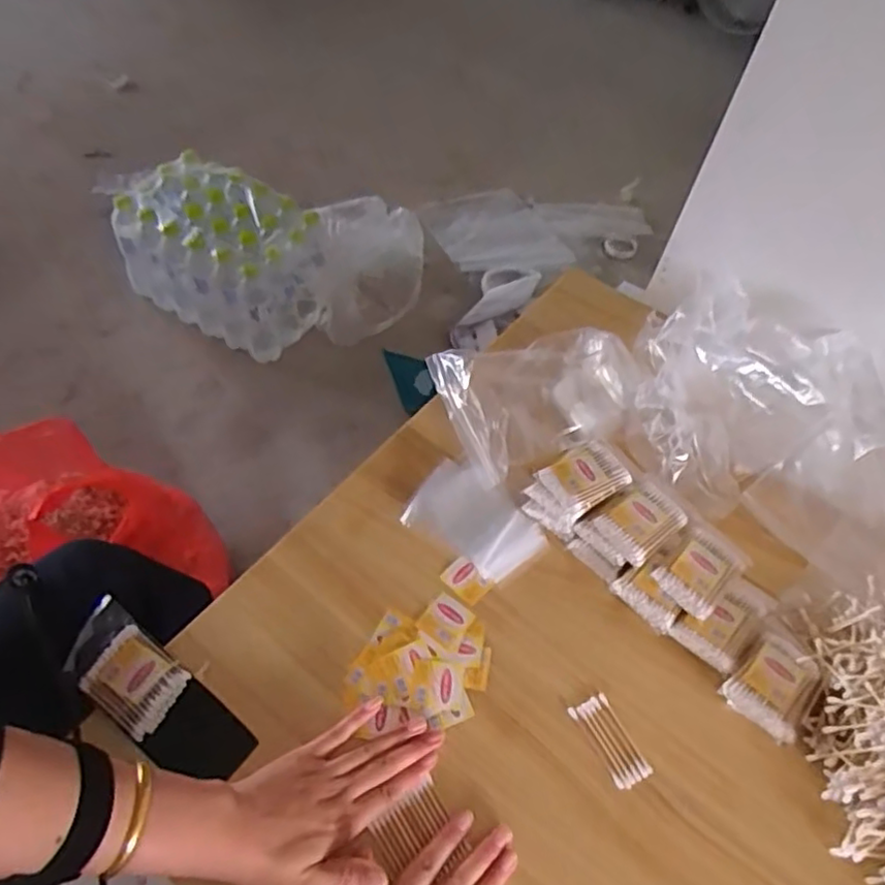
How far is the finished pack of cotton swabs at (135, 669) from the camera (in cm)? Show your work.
Edge pixels: (81, 629), (167, 714)
Actual size ≈ 10.1 cm
Size in the image = √((167 - 81)² + (714 - 629)²) = 121 px
Focal length ≈ 670 px
Depth = focal length × actual size / size in the image = 670 × 10.1 / 121 = 55.9 cm
